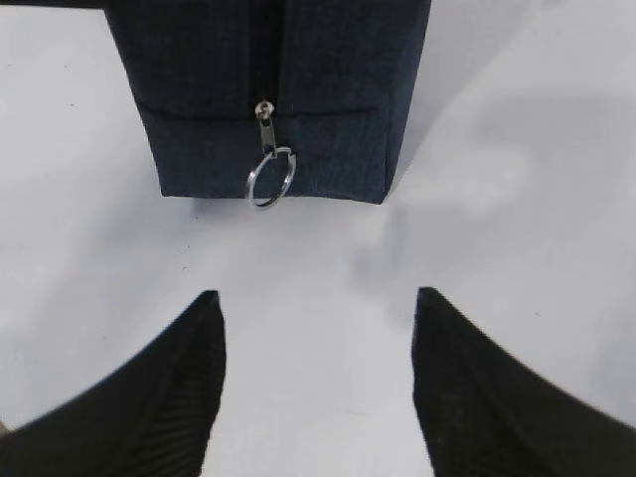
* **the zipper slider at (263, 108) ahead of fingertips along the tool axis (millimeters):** 93
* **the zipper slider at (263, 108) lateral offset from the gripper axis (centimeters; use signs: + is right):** -1.8
